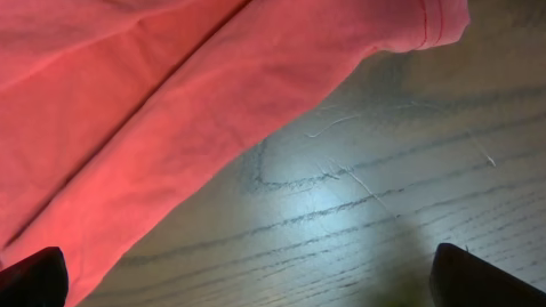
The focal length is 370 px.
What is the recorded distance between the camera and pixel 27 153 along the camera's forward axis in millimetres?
273

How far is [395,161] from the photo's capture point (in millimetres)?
219

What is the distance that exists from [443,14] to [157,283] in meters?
0.27

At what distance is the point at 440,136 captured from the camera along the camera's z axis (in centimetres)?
20.9

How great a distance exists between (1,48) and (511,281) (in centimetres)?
30.7

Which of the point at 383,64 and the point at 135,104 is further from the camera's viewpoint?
the point at 135,104

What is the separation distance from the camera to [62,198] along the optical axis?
27.5 centimetres

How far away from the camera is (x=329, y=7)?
17.0 cm

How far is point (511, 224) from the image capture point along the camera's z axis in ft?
0.71

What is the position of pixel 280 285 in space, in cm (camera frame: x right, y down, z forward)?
(0.5, 9.3, 26.5)

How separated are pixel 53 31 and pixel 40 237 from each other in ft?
0.56

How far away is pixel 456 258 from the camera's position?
0.294 feet

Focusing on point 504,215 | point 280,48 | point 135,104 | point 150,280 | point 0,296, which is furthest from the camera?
point 150,280

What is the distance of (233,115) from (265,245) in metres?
0.10

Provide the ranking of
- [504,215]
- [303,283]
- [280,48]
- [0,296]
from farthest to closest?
[303,283] → [504,215] → [280,48] → [0,296]

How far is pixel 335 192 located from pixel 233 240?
0.08 m

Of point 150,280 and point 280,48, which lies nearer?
point 280,48

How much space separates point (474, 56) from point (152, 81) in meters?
0.18

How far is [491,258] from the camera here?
0.23 m

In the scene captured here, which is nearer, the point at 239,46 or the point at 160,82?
the point at 239,46

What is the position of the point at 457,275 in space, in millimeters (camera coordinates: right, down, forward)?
(42, 28, 88)

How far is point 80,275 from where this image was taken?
0.982 ft

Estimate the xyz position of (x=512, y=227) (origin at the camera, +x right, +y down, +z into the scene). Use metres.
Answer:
(0.133, 0.041, 0.218)
